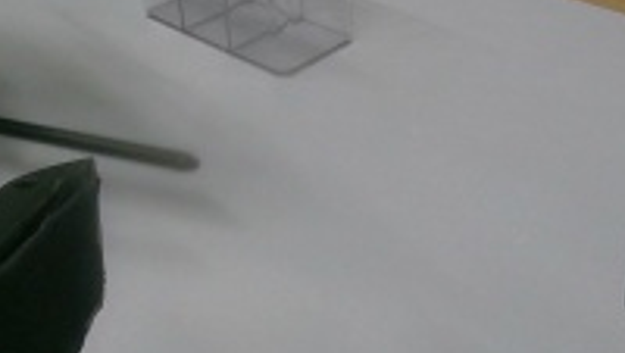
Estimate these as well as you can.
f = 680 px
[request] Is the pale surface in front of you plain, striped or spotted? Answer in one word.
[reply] Plain
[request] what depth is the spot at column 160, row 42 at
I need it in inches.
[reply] 15.6
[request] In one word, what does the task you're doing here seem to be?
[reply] Organising
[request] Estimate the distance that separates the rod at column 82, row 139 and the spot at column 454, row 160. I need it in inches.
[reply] 6.7
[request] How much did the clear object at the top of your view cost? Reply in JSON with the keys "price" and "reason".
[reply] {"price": null, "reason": "I can't tell what it cost from the photo."}
